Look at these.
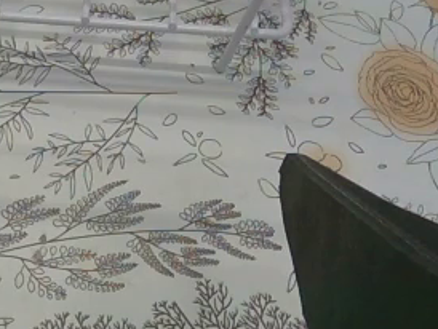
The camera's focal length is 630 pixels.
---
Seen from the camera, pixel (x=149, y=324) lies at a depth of 19.7 centimeters.
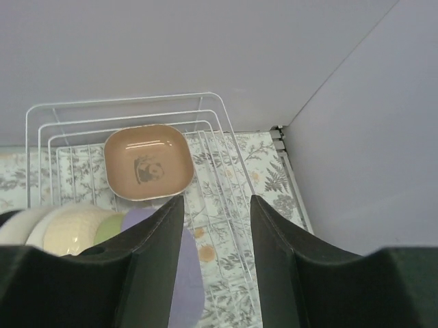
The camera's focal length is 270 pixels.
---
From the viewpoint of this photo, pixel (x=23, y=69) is 33.8 centimeters away.
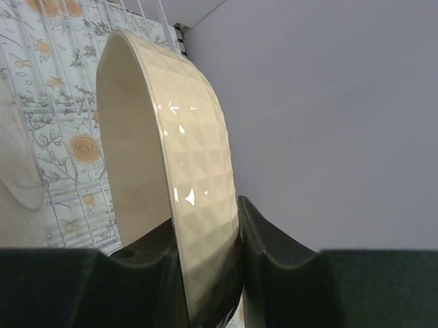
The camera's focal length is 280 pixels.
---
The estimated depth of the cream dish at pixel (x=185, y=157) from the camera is 8.2 centimeters.
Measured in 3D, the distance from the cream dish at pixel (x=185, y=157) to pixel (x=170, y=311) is 4.1 centimeters.
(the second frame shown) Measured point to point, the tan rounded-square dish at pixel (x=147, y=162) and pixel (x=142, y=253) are 43.5 centimeters apart.
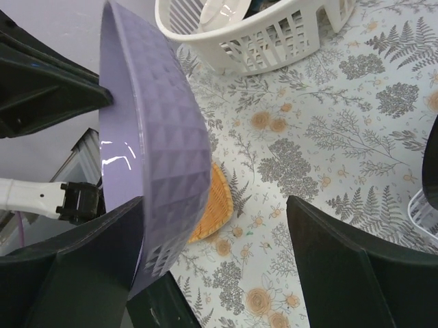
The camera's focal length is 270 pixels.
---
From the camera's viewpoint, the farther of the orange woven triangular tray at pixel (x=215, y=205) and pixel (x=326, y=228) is the orange woven triangular tray at pixel (x=215, y=205).
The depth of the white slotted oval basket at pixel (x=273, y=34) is 45.7 centimeters.
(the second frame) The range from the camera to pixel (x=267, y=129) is 63.3 centimeters.
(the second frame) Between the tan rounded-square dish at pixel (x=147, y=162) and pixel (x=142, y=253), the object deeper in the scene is the tan rounded-square dish at pixel (x=147, y=162).
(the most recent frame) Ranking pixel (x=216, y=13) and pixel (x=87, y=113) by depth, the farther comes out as pixel (x=87, y=113).
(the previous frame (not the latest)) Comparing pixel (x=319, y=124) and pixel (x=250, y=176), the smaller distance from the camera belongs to pixel (x=319, y=124).
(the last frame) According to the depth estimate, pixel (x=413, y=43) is 43.9 centimeters from the camera.
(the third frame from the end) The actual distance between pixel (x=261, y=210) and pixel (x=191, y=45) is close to 31.9 centimeters.
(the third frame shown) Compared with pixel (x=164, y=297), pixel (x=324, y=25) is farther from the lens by 38.0 centimeters.
